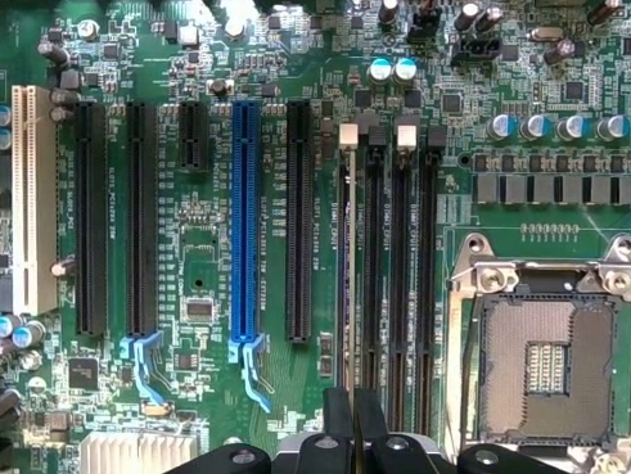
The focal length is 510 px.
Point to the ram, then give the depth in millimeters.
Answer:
(347,274), 196 millimeters

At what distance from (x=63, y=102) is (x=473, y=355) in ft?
0.60

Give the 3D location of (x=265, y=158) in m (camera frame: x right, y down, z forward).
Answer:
(-0.020, -0.031, 0.195)

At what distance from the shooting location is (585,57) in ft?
0.62

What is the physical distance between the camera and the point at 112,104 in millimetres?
196

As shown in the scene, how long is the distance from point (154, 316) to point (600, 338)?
0.17 m

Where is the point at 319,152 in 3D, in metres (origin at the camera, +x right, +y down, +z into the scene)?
(0.001, -0.033, 0.194)

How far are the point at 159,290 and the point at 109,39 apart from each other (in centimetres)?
10.1

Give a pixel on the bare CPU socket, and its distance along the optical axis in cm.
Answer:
(544, 351), 19.6 cm

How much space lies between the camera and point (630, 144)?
0.622ft

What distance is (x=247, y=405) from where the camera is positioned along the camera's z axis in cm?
20.3

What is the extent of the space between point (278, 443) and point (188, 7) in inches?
6.92

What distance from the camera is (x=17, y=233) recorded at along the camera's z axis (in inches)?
7.34

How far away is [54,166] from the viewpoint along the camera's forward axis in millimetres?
195

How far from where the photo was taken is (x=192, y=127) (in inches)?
7.47

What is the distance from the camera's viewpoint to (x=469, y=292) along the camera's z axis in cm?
19.5
